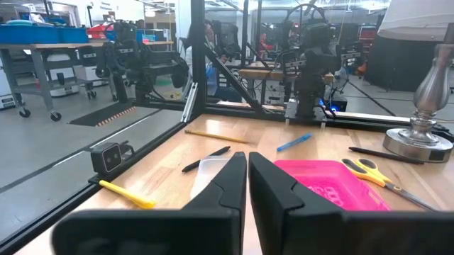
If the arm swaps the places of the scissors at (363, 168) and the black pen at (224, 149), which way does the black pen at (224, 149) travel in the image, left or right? right
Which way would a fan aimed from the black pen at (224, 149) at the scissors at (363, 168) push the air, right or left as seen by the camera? right
